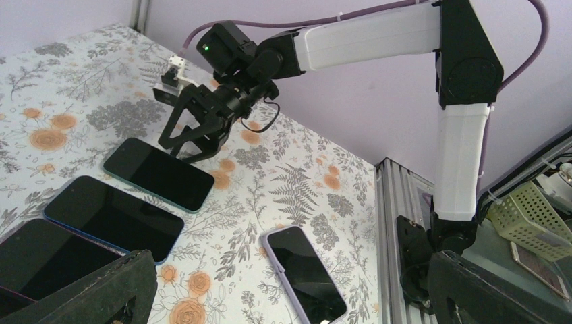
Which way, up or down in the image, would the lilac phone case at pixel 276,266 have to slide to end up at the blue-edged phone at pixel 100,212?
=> Up
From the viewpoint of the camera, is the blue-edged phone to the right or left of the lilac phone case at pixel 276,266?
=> Left
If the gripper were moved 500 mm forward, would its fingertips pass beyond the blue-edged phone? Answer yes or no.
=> Yes
